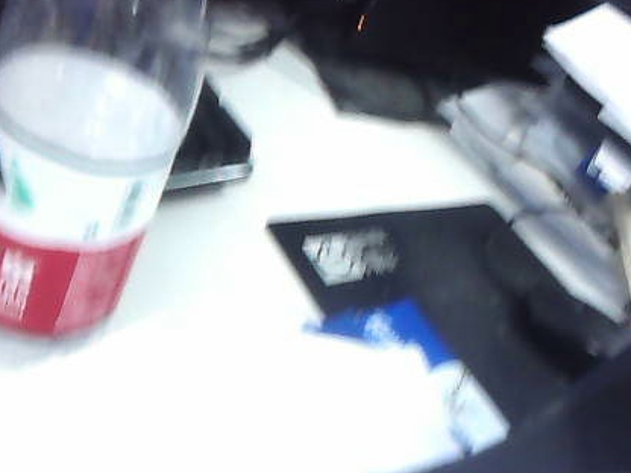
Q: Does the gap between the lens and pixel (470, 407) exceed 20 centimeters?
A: yep
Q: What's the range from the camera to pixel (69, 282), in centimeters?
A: about 25.1 centimeters
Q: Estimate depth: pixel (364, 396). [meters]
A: about 0.293 meters
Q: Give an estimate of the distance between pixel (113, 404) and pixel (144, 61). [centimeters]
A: about 16.3 centimeters
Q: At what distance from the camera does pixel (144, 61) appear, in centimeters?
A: about 20.2 centimeters
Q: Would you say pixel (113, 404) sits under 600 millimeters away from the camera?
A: yep
